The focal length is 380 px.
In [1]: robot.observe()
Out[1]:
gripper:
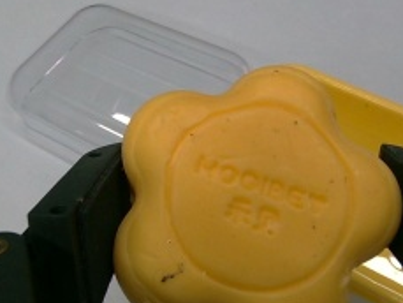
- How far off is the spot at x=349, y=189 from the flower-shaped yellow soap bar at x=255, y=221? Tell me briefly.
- 1.8 cm
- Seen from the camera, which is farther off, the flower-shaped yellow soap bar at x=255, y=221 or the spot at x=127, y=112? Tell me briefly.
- the spot at x=127, y=112
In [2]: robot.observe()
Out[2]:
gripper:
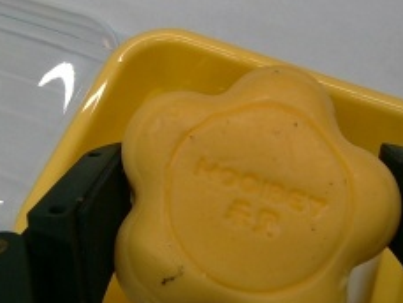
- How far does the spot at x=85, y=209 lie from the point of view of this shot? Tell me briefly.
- Maybe 7.0 cm.
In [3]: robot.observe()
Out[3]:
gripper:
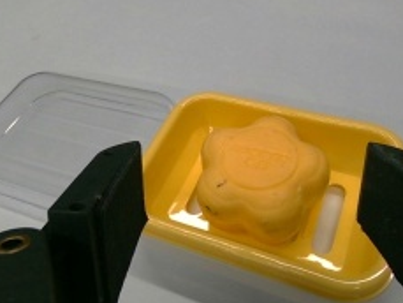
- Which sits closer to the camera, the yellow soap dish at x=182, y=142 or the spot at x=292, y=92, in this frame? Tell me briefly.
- It's the yellow soap dish at x=182, y=142.
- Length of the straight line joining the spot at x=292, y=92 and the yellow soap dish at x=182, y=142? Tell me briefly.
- approx 9.4 cm
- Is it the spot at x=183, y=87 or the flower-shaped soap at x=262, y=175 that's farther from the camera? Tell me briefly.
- The more distant is the spot at x=183, y=87.
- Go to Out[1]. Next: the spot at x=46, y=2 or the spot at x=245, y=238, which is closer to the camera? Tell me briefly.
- It looks like the spot at x=245, y=238 is nearer.
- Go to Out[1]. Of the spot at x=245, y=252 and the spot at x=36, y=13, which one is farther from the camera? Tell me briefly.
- That would be the spot at x=36, y=13.
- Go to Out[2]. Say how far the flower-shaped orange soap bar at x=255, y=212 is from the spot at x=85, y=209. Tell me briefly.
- Somewhere around 3.1 cm.
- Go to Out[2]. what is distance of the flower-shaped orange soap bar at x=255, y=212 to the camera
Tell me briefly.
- Estimated at 7.0 cm.
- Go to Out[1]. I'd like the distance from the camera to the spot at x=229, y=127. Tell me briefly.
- About 7.3 cm.
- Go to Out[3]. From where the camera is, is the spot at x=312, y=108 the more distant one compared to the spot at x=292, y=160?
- Yep.
